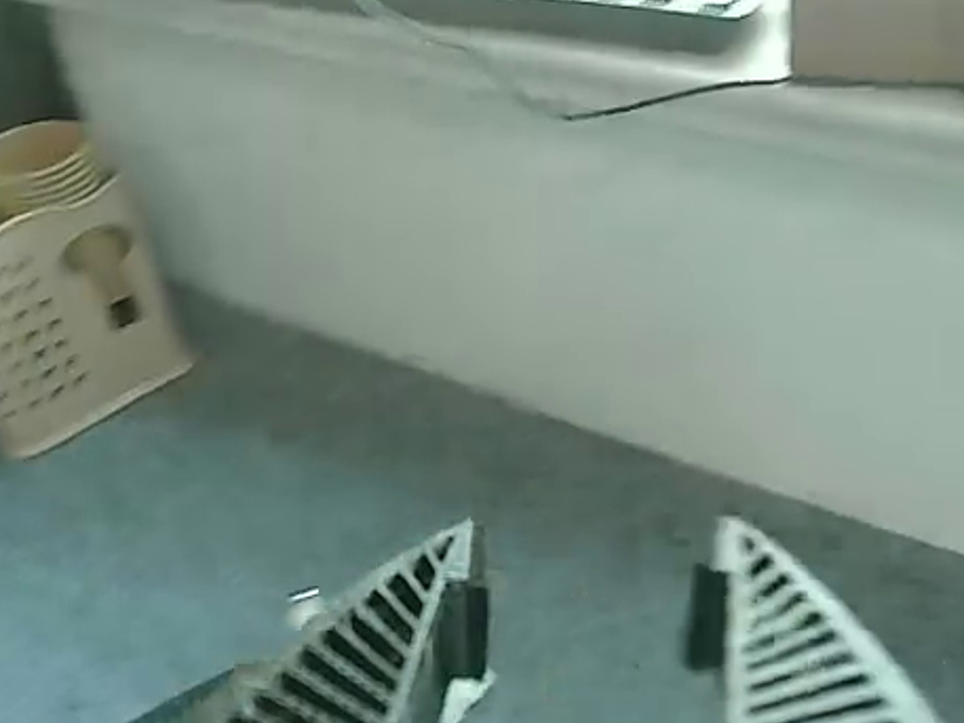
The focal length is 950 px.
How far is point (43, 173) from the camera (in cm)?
62.3
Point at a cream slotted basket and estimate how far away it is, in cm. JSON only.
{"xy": [30, 308], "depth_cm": 59.7}
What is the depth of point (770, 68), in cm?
42.5
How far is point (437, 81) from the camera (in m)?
0.53
